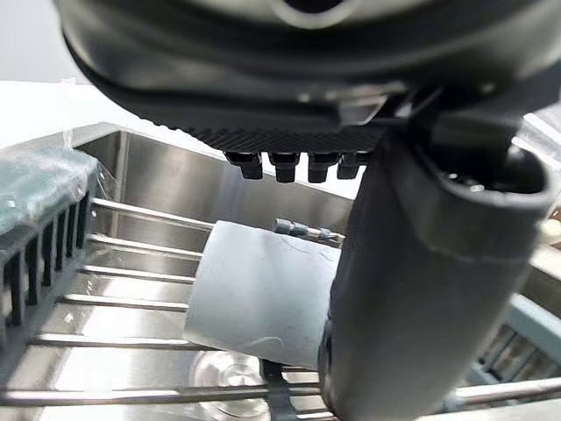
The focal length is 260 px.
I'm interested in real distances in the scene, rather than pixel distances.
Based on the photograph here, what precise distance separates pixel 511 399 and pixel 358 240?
161 millimetres

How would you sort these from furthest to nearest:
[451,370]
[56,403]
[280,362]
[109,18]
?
1. [280,362]
2. [56,403]
3. [451,370]
4. [109,18]

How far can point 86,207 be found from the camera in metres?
0.171

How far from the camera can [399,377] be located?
66 millimetres

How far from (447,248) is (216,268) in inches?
4.82

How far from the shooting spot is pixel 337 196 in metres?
0.461

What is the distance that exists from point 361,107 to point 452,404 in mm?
146

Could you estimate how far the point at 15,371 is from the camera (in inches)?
4.54

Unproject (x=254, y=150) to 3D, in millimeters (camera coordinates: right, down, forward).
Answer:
(-12, -24, 87)

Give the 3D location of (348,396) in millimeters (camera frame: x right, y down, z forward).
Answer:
(17, 51, 77)

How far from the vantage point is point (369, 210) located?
60 mm

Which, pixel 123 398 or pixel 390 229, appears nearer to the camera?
pixel 390 229

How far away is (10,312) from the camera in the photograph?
0.115 meters

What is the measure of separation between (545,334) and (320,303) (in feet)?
0.653

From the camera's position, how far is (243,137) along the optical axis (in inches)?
2.90

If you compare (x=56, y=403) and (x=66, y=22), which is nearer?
(x=66, y=22)

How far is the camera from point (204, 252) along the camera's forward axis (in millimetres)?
151

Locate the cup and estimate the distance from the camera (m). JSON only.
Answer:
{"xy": [264, 299], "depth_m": 0.145}
